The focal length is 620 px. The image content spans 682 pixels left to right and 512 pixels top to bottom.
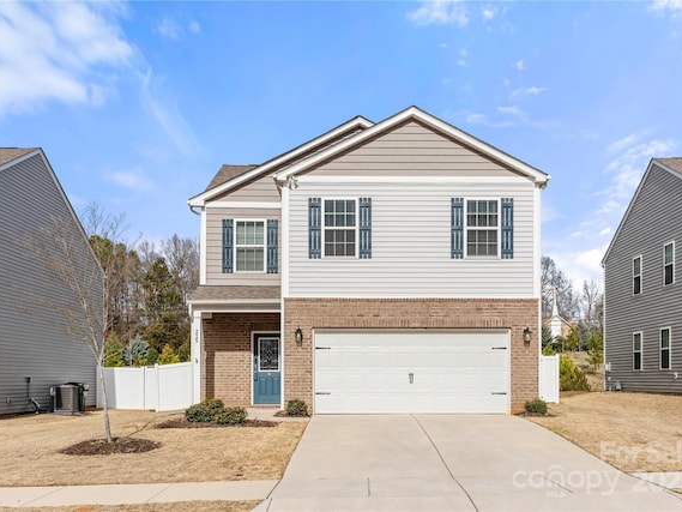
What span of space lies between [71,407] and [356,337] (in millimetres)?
9489

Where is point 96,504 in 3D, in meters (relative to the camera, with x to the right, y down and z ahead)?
(-2.96, 3.01, 7.56)

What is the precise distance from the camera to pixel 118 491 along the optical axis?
26.9 feet

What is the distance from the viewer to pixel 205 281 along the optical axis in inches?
666

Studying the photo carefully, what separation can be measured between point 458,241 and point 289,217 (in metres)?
4.11

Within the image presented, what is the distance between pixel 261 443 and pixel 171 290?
3141cm

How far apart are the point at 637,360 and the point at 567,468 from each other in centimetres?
1693

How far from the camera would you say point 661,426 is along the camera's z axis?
13092 mm

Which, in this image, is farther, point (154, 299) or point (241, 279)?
point (154, 299)

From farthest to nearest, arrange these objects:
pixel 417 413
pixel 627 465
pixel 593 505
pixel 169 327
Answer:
pixel 169 327 → pixel 417 413 → pixel 627 465 → pixel 593 505

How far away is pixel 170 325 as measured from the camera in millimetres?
40084

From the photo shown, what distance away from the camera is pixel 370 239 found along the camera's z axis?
49.3 feet

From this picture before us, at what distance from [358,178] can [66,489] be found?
30.9 ft

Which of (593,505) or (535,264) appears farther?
(535,264)

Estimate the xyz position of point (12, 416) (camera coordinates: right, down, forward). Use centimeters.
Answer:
(-940, 460, 1785)

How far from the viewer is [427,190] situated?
49.5 ft

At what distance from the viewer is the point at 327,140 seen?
17968 millimetres

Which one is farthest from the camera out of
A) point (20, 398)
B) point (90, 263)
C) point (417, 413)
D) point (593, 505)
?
point (90, 263)

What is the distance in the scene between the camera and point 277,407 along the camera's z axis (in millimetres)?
16327

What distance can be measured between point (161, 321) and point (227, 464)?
32.1 metres

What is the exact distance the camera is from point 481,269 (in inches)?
586

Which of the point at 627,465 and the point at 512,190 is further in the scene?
the point at 512,190

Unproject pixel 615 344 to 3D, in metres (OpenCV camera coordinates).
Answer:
(11.59, 3.74, 26.35)
